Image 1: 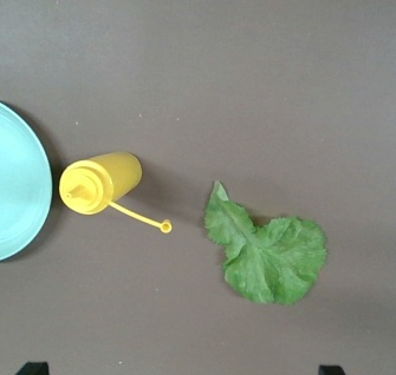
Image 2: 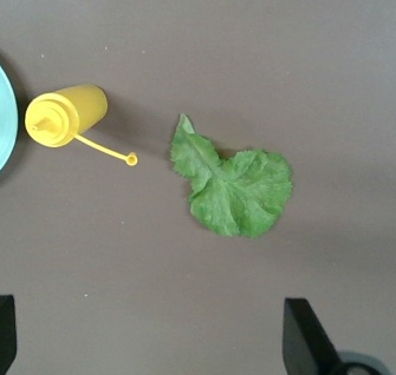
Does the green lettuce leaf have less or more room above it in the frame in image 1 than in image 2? More
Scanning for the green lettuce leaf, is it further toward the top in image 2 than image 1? Yes
